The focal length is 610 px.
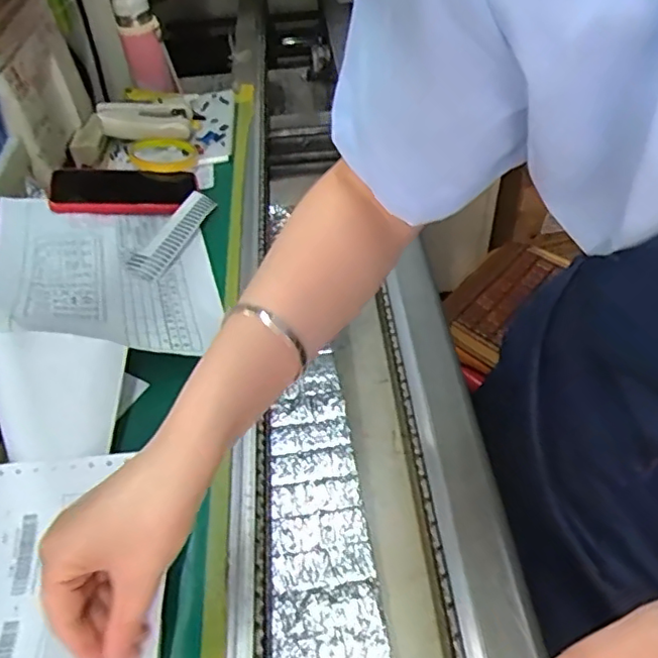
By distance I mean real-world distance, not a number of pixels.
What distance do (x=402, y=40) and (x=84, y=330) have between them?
36.0cm

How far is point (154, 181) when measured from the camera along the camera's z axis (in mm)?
732

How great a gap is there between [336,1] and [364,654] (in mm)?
1212

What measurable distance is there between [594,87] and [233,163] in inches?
24.17

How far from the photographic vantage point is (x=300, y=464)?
22.88 inches

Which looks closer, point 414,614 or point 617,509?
point 617,509

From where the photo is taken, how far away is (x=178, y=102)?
0.83 meters

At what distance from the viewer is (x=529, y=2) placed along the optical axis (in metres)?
0.20

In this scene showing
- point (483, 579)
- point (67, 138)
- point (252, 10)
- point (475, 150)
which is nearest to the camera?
point (475, 150)

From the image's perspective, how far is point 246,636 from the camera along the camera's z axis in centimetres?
38.1

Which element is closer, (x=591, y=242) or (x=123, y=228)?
(x=591, y=242)

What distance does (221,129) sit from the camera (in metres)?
0.81

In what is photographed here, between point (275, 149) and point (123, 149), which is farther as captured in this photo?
point (275, 149)

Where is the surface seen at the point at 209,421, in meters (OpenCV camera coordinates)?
(-0.061, 0.047, 0.309)

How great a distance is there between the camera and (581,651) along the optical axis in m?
0.19

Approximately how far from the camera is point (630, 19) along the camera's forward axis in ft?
0.62

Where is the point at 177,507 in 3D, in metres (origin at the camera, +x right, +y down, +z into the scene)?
(-0.075, 0.088, 0.301)

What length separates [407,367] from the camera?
53.0 centimetres

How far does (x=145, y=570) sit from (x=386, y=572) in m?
0.26

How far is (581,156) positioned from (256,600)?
12.99 inches

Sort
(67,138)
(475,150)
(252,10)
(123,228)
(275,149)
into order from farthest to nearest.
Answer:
(252,10), (275,149), (67,138), (123,228), (475,150)

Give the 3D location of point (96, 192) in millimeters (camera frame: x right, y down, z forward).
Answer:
(-263, -154, 684)

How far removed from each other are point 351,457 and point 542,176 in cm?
37.0
